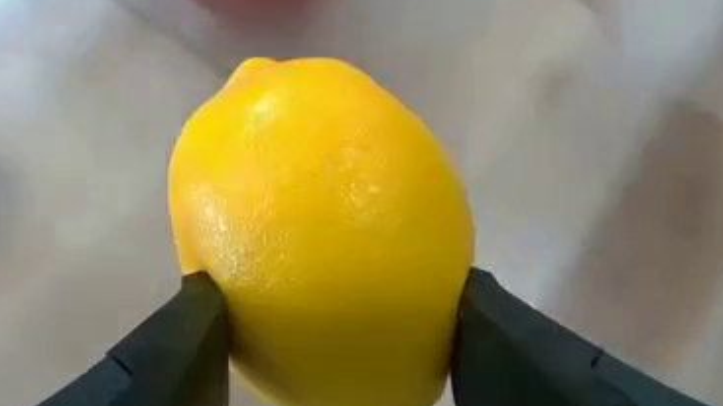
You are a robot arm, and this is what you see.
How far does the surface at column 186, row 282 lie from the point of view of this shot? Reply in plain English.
3.9 inches from the camera.
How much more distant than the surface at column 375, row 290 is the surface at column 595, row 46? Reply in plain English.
Around 6.6 inches, I think.
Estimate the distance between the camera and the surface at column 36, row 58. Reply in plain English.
Around 9.2 inches.
